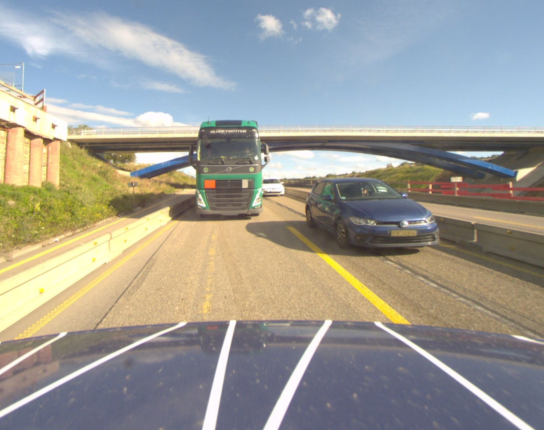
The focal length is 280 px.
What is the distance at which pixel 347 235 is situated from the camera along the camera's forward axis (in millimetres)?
6358

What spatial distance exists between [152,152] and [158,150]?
96.4 inches

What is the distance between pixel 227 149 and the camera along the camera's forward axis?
11.1m

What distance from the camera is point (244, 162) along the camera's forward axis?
10.3 m

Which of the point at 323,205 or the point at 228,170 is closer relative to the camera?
the point at 323,205

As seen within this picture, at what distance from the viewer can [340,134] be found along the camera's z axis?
40.4 meters

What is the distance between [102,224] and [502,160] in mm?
67745

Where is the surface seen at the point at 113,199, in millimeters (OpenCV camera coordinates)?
(-7702, -683, 12789)

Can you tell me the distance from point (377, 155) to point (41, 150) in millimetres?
49887

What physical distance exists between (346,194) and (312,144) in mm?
36092

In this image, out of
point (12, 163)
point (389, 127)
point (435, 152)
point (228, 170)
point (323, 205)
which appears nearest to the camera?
point (323, 205)

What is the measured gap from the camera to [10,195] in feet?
34.2

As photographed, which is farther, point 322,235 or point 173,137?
point 173,137

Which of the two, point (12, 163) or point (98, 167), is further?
point (98, 167)

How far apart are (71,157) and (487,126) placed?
53.6 m

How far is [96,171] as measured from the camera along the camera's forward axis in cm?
2227

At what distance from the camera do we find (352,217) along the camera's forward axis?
6.52m

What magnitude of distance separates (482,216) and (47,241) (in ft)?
49.5

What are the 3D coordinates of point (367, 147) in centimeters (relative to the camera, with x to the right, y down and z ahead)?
(1463, -1072, 4552)

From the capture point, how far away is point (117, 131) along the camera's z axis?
35.9m

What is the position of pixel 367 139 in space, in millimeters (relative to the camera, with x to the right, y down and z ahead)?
(13979, -11362, 43277)

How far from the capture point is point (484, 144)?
47029 millimetres

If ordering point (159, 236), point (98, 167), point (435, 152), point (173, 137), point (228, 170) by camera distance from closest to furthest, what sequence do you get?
1. point (159, 236)
2. point (228, 170)
3. point (98, 167)
4. point (173, 137)
5. point (435, 152)
